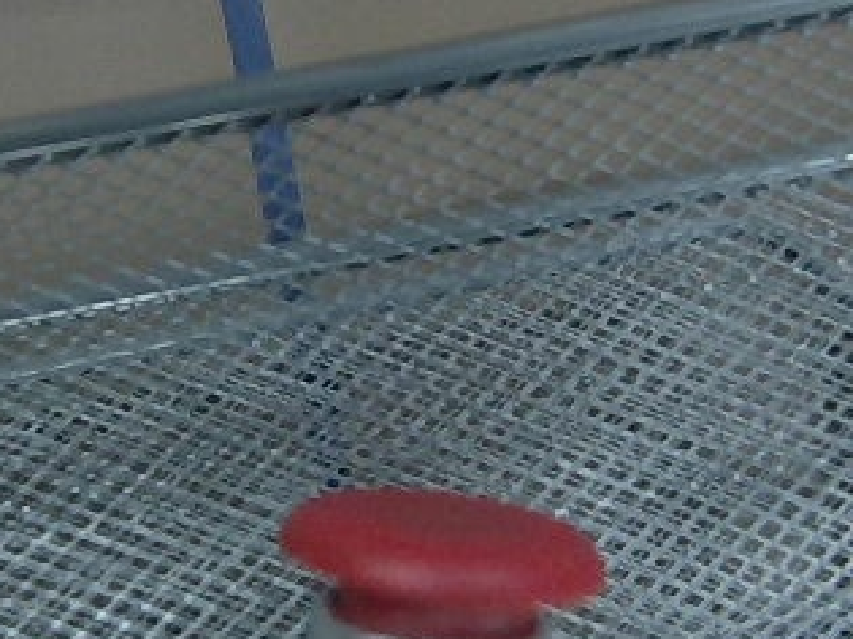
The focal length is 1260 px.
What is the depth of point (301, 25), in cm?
31.9
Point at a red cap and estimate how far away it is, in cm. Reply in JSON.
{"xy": [429, 564], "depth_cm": 15.9}
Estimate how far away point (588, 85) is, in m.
0.324
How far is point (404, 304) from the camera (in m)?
0.316
